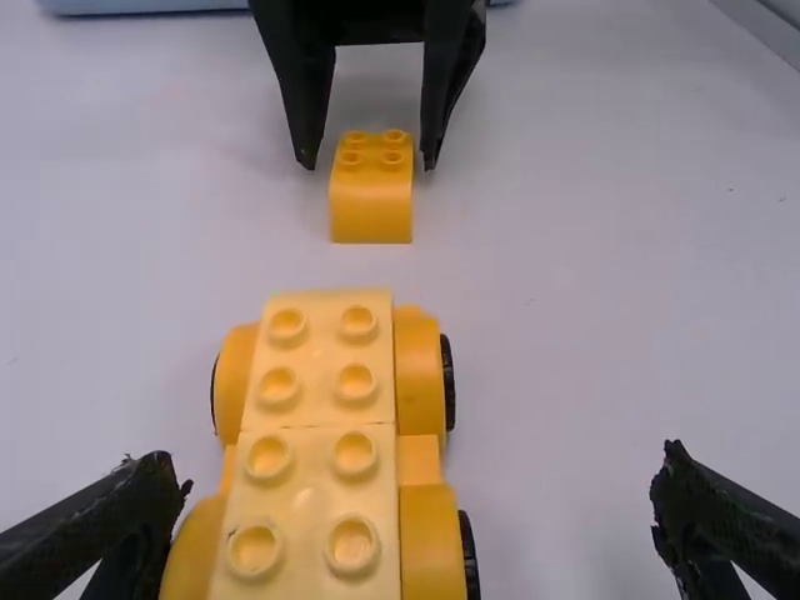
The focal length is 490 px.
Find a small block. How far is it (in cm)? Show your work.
Pixel: (371, 199)
Endpoints: (329, 186), (411, 186)
Size in the image = 411 - 329 = 82 px
Real size: about 3.1 cm
Depth = focal length * real size / size in the image = 490 * 3.1 / 82 = 18.5 cm
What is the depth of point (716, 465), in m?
0.13
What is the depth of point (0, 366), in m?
0.16
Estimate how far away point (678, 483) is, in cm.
8.7
